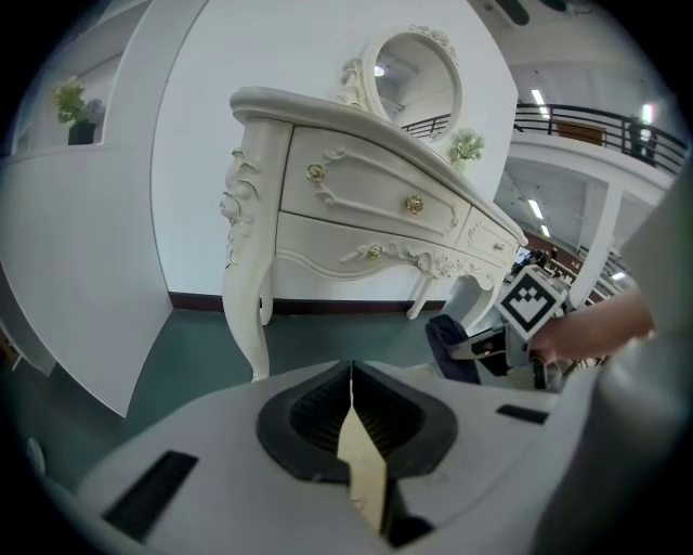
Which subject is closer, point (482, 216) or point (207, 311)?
point (482, 216)

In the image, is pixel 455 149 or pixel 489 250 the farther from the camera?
pixel 455 149

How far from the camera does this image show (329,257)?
0.260 metres

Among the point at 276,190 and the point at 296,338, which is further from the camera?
the point at 296,338

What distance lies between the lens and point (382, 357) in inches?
31.23

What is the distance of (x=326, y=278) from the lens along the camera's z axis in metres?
0.278

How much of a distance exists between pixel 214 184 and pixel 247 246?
1.687 feet

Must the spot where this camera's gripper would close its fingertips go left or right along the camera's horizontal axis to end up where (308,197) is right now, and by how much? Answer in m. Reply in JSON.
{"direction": "left", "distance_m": 0.065}

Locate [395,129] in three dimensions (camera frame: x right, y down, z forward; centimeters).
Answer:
(6.3, -19.9, 17.0)

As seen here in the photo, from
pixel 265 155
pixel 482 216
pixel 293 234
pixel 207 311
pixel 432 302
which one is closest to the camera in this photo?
pixel 265 155

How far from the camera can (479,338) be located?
190mm

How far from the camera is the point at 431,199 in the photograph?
0.898 feet

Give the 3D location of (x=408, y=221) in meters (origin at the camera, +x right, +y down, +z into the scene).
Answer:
(0.109, -0.101, 0.277)

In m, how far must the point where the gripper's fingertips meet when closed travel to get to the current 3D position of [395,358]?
0.832

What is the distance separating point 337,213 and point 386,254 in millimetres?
121

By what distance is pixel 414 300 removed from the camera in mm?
1143

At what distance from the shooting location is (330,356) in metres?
0.722

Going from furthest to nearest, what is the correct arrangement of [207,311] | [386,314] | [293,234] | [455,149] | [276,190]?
[386,314] → [207,311] → [455,149] → [293,234] → [276,190]

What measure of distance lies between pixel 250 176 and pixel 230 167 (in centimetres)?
3.3

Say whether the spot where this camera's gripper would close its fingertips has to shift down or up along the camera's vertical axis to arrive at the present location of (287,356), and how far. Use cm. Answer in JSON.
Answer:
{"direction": "down", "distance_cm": 29.4}

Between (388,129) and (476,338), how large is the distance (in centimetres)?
31.6

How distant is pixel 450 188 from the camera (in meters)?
0.274

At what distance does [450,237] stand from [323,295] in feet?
2.245

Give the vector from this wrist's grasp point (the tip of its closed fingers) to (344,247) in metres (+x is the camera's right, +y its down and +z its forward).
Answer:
(-0.014, -0.101, 0.148)

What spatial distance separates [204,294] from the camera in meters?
0.647

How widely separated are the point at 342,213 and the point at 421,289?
939mm

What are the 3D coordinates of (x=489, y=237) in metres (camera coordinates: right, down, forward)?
(0.430, -0.121, 0.398)
